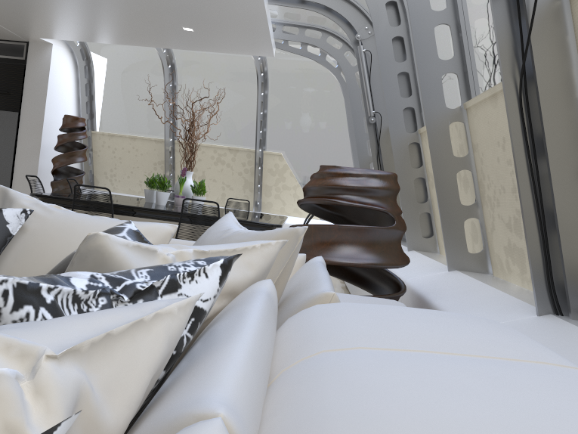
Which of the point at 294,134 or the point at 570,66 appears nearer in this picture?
the point at 570,66

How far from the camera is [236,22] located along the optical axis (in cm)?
752

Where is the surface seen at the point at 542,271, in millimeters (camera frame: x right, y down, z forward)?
(961, 207, 2500)

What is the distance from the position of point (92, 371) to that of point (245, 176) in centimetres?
1039

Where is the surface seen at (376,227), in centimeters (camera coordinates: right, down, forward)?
(42, 5, 316)

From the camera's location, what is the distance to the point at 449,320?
1258mm

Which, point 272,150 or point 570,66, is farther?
point 272,150

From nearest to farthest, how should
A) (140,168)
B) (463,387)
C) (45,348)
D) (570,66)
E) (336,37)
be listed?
(45,348)
(463,387)
(570,66)
(336,37)
(140,168)

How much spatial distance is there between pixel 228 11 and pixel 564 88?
17.3ft

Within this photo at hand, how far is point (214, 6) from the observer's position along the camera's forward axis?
6979mm

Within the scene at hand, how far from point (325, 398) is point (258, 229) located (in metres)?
5.92

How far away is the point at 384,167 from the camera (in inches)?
276

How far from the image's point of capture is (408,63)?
18.1 feet

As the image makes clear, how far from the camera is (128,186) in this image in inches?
459

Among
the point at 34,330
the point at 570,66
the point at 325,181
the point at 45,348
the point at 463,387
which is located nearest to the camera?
the point at 45,348

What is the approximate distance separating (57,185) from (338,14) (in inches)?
204

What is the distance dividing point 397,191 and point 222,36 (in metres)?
5.60

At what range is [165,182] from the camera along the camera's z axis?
780 centimetres

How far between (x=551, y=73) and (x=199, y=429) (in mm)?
2243

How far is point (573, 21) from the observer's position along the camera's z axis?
7.72ft

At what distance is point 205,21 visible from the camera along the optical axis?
7682mm

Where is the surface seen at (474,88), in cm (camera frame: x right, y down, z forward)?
(111, -77, 395)

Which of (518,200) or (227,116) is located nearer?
(518,200)
